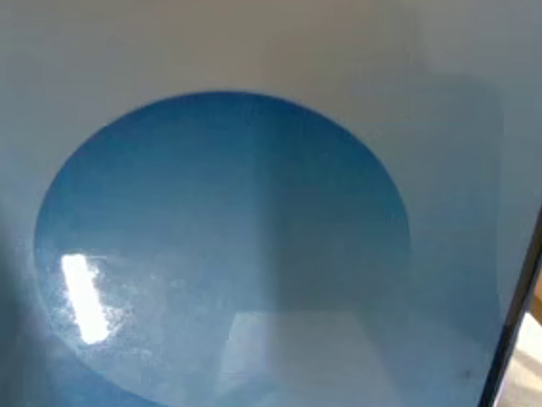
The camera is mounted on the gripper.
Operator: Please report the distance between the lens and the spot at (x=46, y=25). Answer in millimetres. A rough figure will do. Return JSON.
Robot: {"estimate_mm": 63}
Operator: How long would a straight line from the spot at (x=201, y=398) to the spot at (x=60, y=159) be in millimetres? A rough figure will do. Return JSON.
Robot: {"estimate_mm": 37}
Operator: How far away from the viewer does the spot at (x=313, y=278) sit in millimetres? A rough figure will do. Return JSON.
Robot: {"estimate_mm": 76}
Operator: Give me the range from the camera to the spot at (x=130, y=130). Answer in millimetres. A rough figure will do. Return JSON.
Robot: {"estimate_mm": 67}
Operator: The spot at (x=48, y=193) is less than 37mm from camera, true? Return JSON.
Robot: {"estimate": false}
